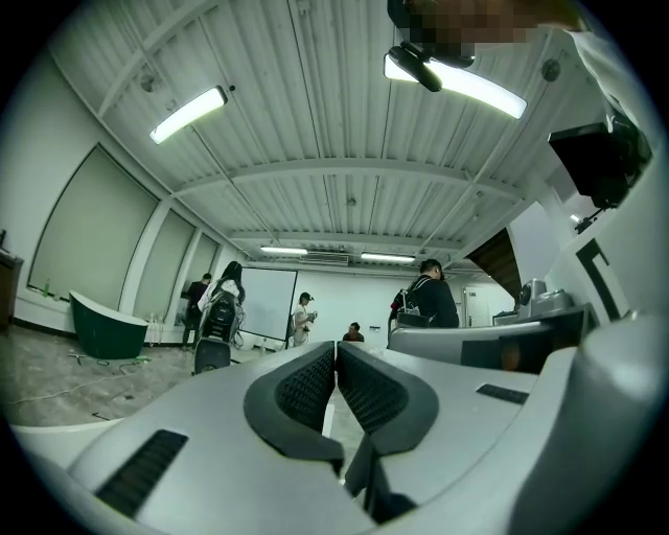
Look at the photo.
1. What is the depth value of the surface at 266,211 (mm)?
Its depth is about 3575 mm.
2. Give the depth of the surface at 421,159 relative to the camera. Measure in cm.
Approximately 211.1 cm.
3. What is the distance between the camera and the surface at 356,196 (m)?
3.074 m, roughly.
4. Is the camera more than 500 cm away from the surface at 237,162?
No.
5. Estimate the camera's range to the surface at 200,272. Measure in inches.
The depth is 144.9 in.
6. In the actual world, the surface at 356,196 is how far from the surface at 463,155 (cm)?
Best guess: 209.7 cm.
